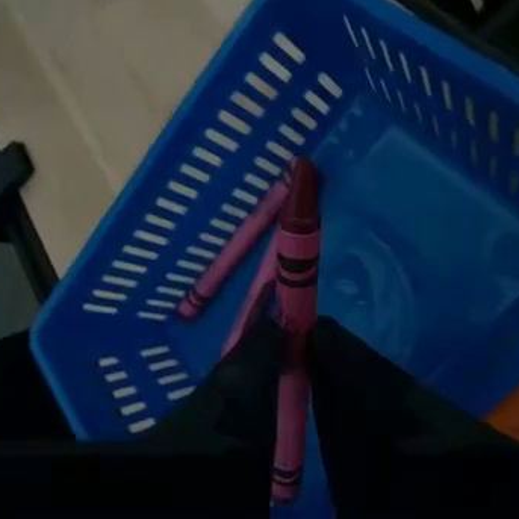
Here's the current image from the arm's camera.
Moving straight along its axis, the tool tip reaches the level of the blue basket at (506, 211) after 5 centimeters.
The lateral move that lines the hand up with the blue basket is 7 centimeters right.
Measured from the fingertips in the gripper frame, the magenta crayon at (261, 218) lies 1 centimeter left, 0 centimeters up and 8 centimeters forward.
